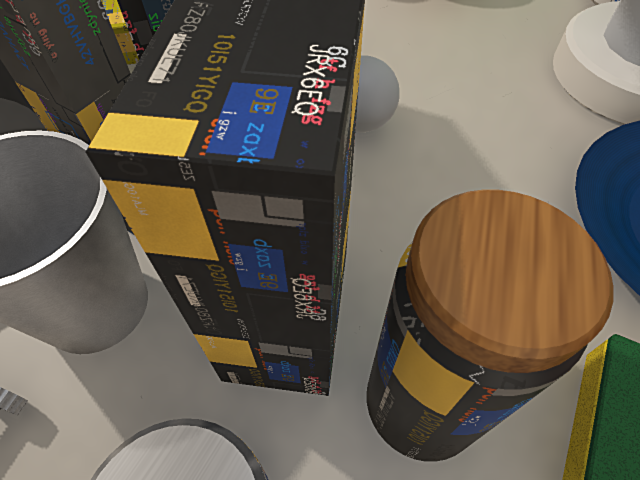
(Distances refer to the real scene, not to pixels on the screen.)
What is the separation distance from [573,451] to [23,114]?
1.497ft

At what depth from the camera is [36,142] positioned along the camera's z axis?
231 millimetres

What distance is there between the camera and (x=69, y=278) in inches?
7.94

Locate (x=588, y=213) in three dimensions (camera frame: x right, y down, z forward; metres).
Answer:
(0.177, -0.017, 0.304)

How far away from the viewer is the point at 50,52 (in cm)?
19.7

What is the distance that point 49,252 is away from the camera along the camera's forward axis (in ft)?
0.916

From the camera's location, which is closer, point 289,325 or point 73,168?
point 289,325

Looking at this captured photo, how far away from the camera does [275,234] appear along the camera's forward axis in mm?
131

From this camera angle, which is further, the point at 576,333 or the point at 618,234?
the point at 618,234

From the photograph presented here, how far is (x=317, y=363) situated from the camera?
0.704 ft

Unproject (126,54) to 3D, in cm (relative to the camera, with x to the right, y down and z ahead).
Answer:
(-17.6, -16.9, 42.0)

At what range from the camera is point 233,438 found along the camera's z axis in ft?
0.702

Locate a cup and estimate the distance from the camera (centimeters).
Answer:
[84, 272], 20.8 centimeters

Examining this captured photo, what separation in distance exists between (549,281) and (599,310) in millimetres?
14

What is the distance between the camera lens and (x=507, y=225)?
13.9 centimetres

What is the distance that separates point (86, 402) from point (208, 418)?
69mm

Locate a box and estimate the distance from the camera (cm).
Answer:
(244, 177), 11.2 cm

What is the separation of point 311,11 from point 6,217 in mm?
206

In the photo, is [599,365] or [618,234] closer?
[599,365]
